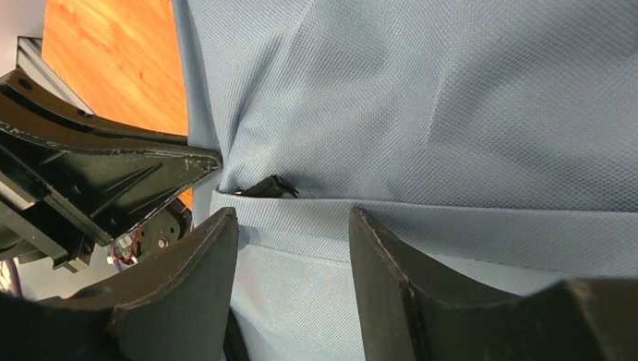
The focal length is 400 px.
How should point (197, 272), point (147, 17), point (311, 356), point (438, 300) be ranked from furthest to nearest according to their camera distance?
point (147, 17)
point (311, 356)
point (197, 272)
point (438, 300)

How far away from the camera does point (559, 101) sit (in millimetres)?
113

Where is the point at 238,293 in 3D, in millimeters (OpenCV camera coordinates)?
(-52, 73, 256)

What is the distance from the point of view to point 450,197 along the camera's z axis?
0.139 meters

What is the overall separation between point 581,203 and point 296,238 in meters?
0.123

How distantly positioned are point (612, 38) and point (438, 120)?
0.048 metres

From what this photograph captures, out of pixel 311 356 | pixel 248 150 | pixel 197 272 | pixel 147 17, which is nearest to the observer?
pixel 197 272

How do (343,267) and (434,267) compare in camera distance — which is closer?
(434,267)

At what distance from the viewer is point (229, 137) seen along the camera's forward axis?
0.197 meters

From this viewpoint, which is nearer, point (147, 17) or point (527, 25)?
point (527, 25)

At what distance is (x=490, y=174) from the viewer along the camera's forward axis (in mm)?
131

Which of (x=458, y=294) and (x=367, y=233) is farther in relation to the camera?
(x=367, y=233)

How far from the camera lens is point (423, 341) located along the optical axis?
2.56 inches

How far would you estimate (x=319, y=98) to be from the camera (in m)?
0.158

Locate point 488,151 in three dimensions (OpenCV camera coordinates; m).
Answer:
(0.053, -0.009, 0.128)

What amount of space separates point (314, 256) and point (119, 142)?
124 mm

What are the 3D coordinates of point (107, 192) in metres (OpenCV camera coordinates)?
(-0.123, 0.007, 0.223)

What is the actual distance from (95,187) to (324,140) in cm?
14.3

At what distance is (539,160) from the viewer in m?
0.121

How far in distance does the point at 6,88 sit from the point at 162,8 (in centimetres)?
20.8

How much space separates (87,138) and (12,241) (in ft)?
0.250

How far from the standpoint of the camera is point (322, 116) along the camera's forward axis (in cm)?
16.1

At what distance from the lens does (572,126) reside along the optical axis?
113mm
